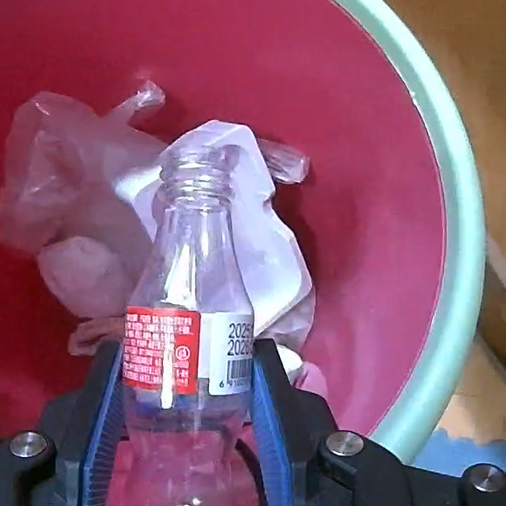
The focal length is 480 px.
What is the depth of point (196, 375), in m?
0.108
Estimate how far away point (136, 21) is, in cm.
18.8
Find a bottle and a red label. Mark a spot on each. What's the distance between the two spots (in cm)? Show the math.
Bottle: pixel (187, 369), depth ≈ 10.8 cm
Red label: pixel (161, 338), depth ≈ 11.0 cm
Difference across the image ≈ 0.9 cm
Depth difference = 11.0 - 10.8 = 0.2 cm
Distance = sqrt(difference across the image^2 + depth difference^2) = sqrt(0.9^2 + 0.2^2) = 0.9 cm
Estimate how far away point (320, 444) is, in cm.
8.0
